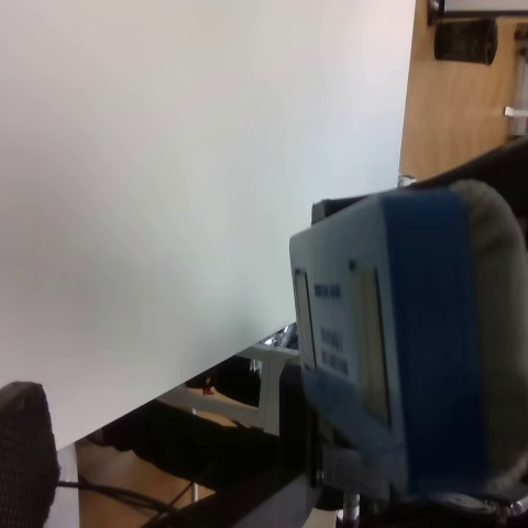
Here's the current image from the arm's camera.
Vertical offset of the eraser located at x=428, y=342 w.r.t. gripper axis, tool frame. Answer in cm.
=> Around 2.2 cm up, I think.
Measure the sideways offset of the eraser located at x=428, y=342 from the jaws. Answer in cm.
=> My estimate is 1.4 cm right.
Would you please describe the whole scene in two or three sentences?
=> A large, plain white surface fills much of the left and centre of the view, and a slightly blurry blue and white block with a soft grey side is close to the camera on the right. Dark gripper parts appear around the edges. Beyond the white surface there is a brown floor, with some cables and white and dark items in the background.
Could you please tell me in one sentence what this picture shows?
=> A blue and white block with a grey, fuzzy-looking side, which looks like a whiteboard eraser, is seen close up at a gripper, with a plain white surface beside it.
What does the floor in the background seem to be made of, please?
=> It seems to be made of wood or a wood-look material.
